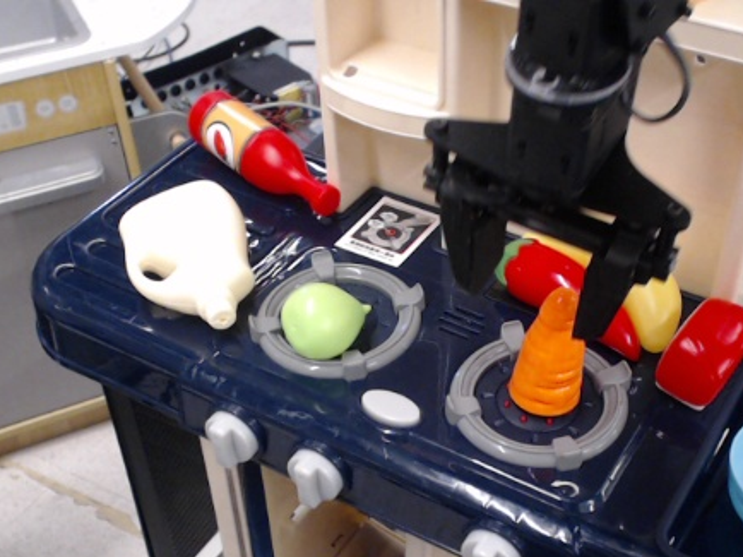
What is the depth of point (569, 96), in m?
0.320
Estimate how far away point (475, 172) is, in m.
0.383
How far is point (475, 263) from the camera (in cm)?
41.0
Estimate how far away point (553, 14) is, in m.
0.309
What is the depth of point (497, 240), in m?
0.424
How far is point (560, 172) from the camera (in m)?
0.352
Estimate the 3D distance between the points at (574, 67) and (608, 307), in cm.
9.7
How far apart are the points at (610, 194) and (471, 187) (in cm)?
5.4
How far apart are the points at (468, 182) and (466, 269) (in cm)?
3.9
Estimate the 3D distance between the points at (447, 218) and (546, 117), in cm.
6.7
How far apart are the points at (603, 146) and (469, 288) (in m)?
0.086
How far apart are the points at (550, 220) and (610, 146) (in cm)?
3.3
